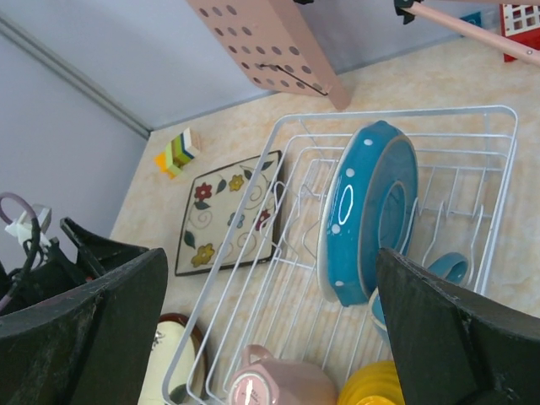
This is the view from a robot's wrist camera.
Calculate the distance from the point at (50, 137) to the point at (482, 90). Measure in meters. About 0.87 meters.
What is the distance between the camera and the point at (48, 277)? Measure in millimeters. About 459 millimeters.
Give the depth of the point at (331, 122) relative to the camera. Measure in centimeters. About 64 centimeters.
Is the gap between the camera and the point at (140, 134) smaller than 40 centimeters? No.
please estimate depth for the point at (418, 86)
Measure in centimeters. About 57 centimeters.
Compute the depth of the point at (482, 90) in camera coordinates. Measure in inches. About 20 inches.
